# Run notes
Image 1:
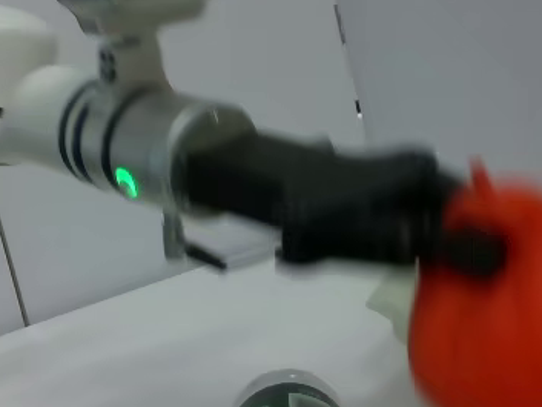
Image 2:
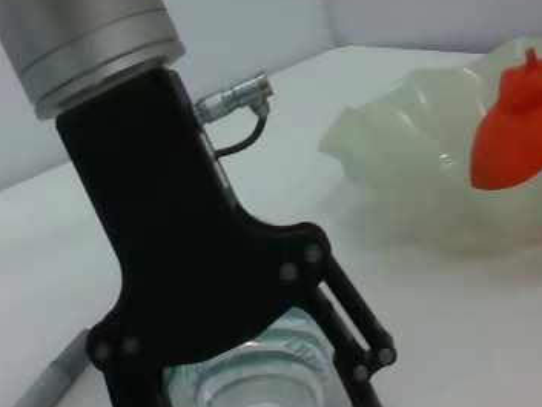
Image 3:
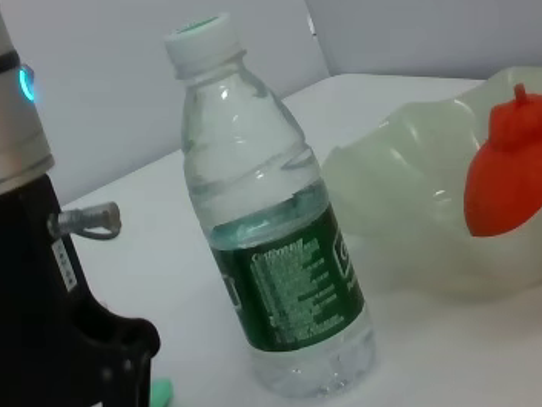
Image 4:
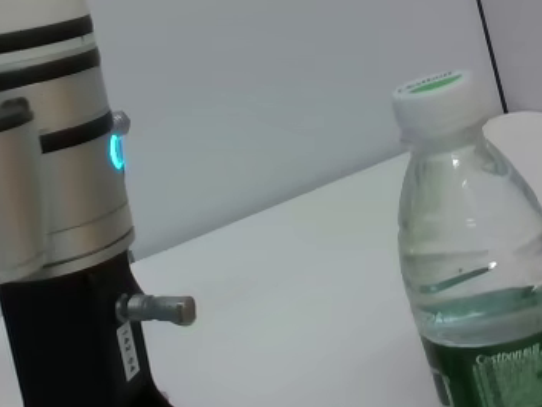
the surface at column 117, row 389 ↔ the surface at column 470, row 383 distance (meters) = 0.13
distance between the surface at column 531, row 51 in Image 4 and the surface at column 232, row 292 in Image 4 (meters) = 0.38
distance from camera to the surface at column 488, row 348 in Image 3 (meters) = 0.43
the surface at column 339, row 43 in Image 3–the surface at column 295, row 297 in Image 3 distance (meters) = 0.59
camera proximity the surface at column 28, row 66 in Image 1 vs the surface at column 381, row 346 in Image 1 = surface at column 28, row 66 in Image 1
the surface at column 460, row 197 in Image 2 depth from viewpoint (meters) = 0.46
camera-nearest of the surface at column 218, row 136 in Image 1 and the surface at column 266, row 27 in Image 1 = surface at column 218, row 136 in Image 1
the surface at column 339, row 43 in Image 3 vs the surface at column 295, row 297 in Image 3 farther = surface at column 339, row 43 in Image 3
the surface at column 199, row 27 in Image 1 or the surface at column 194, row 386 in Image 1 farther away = surface at column 199, row 27 in Image 1
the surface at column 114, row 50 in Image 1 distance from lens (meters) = 0.45
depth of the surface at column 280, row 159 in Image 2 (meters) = 0.72
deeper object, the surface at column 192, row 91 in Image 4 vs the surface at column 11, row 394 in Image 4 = surface at column 192, row 91 in Image 4
